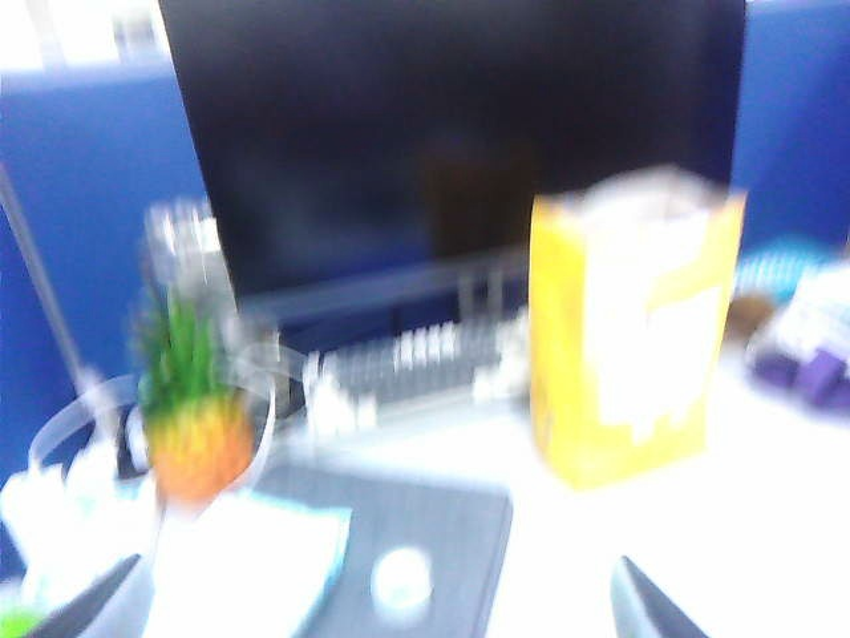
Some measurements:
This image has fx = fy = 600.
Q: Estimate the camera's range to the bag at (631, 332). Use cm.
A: 49.3 centimetres
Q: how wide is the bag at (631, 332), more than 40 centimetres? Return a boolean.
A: false
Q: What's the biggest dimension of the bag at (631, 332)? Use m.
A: 0.289 metres
